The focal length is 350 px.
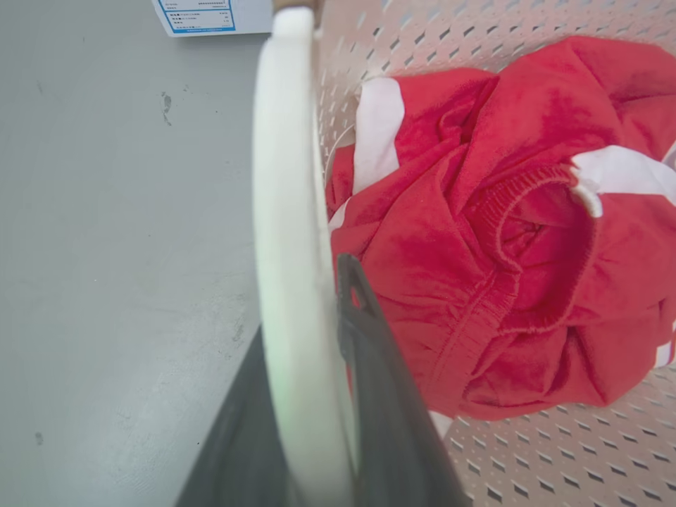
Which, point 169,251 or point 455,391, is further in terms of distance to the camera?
point 169,251

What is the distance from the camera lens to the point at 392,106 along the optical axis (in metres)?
0.200

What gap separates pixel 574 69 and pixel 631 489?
0.218 meters

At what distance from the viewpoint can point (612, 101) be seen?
0.197 metres

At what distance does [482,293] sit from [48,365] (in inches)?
11.48

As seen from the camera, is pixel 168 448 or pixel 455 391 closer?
pixel 455 391

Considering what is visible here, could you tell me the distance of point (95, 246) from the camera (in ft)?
0.791

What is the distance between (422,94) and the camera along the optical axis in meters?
0.197

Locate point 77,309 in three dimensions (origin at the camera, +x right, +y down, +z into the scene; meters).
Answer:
(-0.184, 0.039, 0.241)

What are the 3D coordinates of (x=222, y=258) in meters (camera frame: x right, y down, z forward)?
(-0.078, 0.003, 0.236)

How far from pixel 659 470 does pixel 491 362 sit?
0.095 metres

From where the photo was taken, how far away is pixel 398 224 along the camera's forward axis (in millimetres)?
196

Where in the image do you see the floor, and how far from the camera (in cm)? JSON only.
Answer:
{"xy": [60, 246], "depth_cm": 23.8}

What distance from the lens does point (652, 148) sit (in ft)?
0.635

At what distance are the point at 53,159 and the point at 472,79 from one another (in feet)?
0.901

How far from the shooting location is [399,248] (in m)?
0.197

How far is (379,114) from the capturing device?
0.664ft
